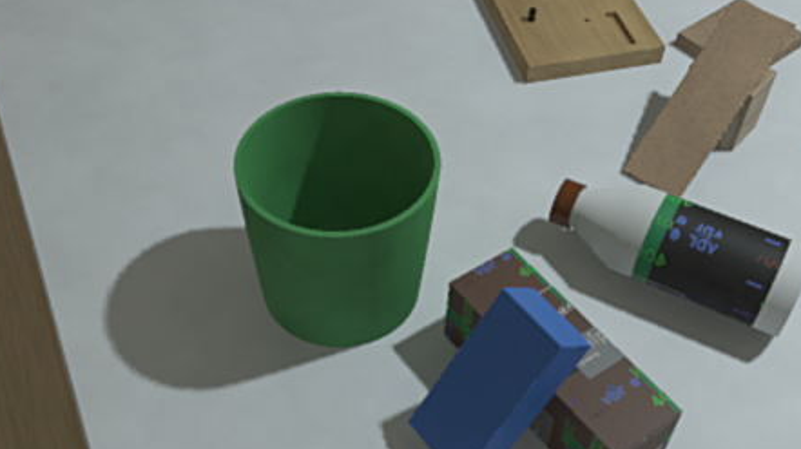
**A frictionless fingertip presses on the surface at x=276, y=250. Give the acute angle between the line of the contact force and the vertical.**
86 degrees.

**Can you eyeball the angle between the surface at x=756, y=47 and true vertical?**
53 degrees.

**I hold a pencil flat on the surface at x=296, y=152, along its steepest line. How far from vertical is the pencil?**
4 degrees.

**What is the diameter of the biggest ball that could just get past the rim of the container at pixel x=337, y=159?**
107 mm.

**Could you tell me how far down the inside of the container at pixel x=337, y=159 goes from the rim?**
103 mm.

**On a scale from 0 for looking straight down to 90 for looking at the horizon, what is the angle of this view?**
42 degrees.

